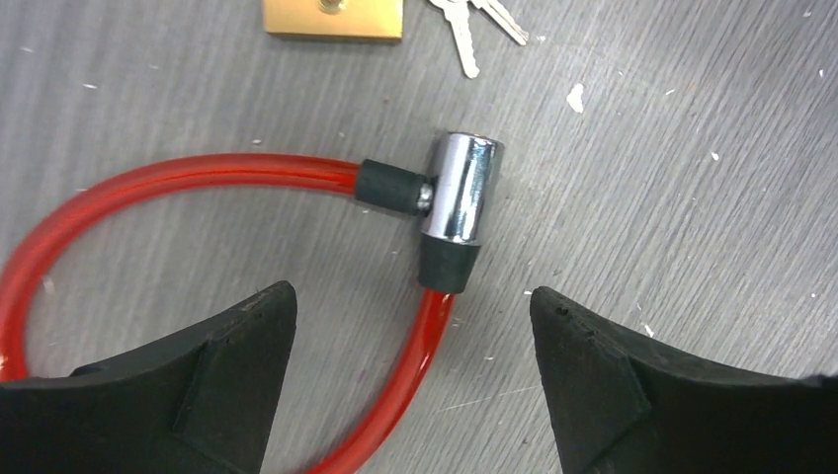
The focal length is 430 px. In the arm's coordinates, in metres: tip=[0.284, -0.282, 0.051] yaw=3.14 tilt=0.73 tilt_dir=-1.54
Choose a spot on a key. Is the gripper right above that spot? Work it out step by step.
Key: at (507, 20)
Going straight down, the gripper lands at: (413, 277)
Error right in the picture ≈ 0.036 m
Error up in the picture ≈ 0.099 m
Picture right, in the arm's axes = (cos(yaw), sin(yaw)) = (cos(3.14), sin(3.14)) = (-1.000, 0.002)
Picture up, in the arm's axes = (-sin(yaw), cos(yaw)) = (-0.002, -1.000)
Move = error right × picture right + error up × picture up = 0.036 × (-1.000, 0.002) + 0.099 × (-0.002, -1.000) = (-0.036, -0.099) m
Target = tip + move = (0.284, -0.282) + (-0.036, -0.099) = (0.248, -0.381) m
Distance to move = √((-0.036)² + (-0.099)²) = 0.105 m
Lined up (within 0.02 m)? 0.105 ≥ 0.02, so no
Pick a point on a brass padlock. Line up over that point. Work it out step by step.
Brass padlock: at (330, 19)
Going straight down, the gripper lands at: (413, 277)
Error right in the picture ≈ -0.029 m
Error up in the picture ≈ 0.096 m
Picture right, in the arm's axes = (cos(yaw), sin(yaw)) = (cos(3.14), sin(3.14)) = (-1.000, 0.002)
Picture up, in the arm's axes = (-sin(yaw), cos(yaw)) = (-0.002, -1.000)
Move = error right × picture right + error up × picture up = -0.029 × (-1.000, 0.002) + 0.096 × (-0.002, -1.000) = (0.029, -0.096) m
Target = tip + move = (0.284, -0.282) + (0.029, -0.096) = (0.313, -0.378) m
Distance to move = √(0.029² + (-0.096)²) = 0.100 m
Lined up before the move (within 0.02 m)? 0.100 ≥ 0.02, so no
